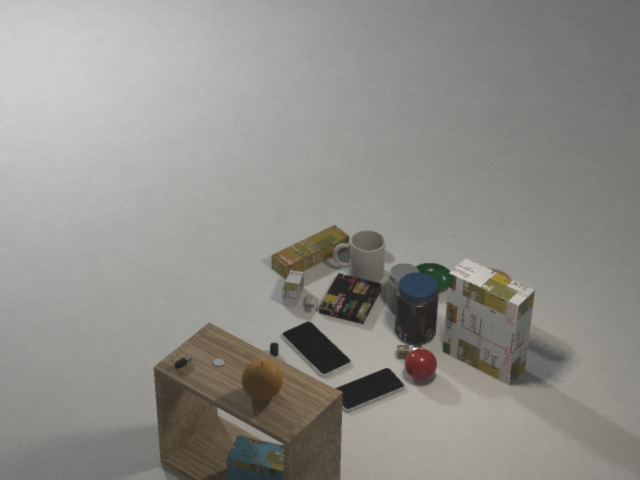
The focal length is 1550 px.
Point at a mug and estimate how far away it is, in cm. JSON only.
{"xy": [364, 255], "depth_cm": 333.6}
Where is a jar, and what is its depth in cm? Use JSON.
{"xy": [416, 308], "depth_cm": 316.8}
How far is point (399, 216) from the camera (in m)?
3.58
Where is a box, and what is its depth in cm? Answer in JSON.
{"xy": [309, 251], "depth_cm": 341.4}
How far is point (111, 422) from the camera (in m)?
3.04
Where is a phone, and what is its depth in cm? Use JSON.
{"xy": [370, 389], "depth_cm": 311.5}
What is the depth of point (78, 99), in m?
3.95
